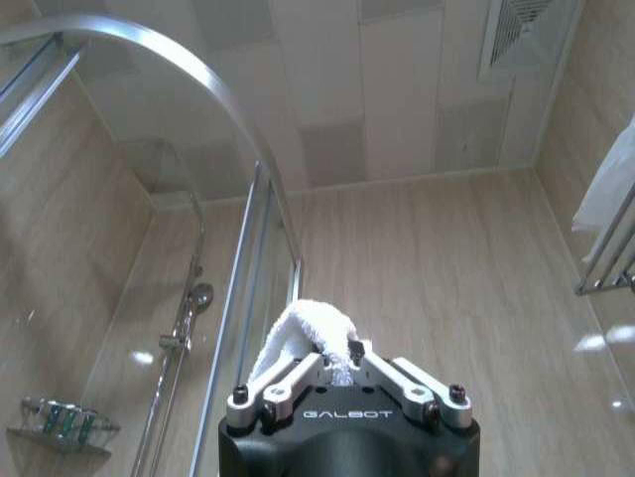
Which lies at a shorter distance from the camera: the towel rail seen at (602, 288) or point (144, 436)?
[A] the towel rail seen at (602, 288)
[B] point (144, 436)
[A] the towel rail seen at (602, 288)
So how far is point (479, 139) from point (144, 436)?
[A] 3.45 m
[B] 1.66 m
[B] 1.66 m
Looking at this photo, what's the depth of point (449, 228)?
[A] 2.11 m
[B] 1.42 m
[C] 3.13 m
[B] 1.42 m
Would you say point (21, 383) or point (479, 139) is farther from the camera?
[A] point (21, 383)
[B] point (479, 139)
[B] point (479, 139)
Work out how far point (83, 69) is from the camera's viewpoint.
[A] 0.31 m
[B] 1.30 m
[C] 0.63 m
[B] 1.30 m
